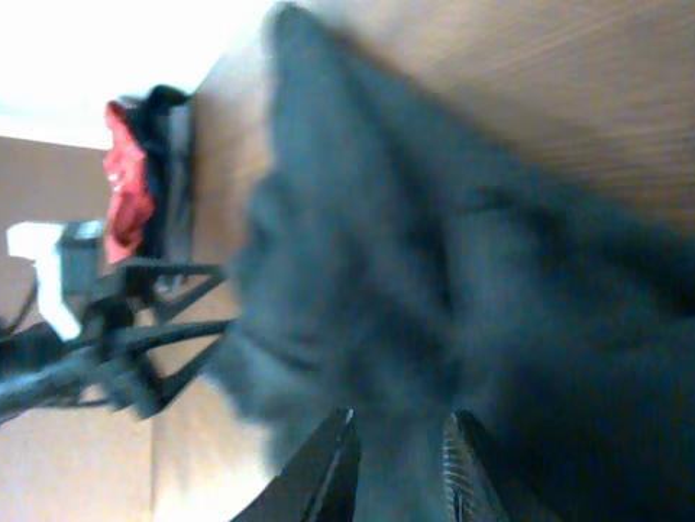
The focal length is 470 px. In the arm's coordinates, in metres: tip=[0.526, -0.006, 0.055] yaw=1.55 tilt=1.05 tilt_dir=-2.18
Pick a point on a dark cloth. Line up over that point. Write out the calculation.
Dark cloth: pixel (549, 334)
Spot straight below the gripper: (540, 404)
Offset right in the picture ≈ 0.002 m
Offset up in the picture ≈ 0.018 m
Picture right, in the arm's axes = (cos(yaw), sin(yaw)) = (cos(1.55), sin(1.55)) = (0.021, 1.000)
Picture up, in the arm's axes = (-sin(yaw), cos(yaw)) = (-1.000, 0.021)
Move = offset right * picture right + offset up * picture up = 0.002 * (0.021, 1.000) + 0.018 * (-1.000, 0.021) = (-0.018, 0.002) m
Goal = tip + move = (0.526, -0.006) + (-0.018, 0.002) = (0.508, -0.004) m
Distance to move = sqrt((-0.018)^2 + 0.002^2) = 0.018 m
Lined up to begin with (within 0.02 m)? 0.018 < 0.02, so yes
